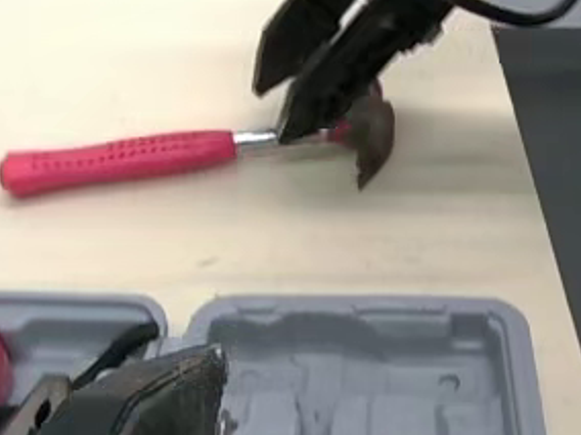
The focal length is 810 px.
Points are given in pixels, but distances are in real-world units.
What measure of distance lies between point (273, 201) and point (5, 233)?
112mm

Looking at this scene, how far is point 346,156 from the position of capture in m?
0.384

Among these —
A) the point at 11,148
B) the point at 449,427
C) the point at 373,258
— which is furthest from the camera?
the point at 11,148

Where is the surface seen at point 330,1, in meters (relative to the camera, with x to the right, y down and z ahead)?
(0.018, -0.094, 0.361)

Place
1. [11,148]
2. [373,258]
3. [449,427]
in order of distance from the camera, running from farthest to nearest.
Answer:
[11,148] > [373,258] > [449,427]

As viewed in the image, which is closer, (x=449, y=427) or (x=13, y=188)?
(x=449, y=427)

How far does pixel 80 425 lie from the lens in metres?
0.074

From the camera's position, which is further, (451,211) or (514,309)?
(451,211)

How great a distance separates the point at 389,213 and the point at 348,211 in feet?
0.059

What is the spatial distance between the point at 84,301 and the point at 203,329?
0.151 ft

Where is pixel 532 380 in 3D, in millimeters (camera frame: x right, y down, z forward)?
(80, 54, 256)

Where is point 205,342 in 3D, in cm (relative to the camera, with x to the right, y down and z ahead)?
(-2.9, 4.3, 28.3)

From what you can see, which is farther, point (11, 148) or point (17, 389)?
point (11, 148)

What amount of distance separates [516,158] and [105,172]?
18.6 centimetres

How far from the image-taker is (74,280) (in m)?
0.337

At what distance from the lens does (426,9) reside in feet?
1.071

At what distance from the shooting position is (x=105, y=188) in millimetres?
381

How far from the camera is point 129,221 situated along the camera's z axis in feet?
1.189

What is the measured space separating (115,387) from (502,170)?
0.311m

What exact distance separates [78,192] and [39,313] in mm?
90

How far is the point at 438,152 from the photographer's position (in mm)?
381

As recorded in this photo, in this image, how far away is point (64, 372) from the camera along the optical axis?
292 mm

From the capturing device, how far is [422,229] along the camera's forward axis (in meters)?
0.341
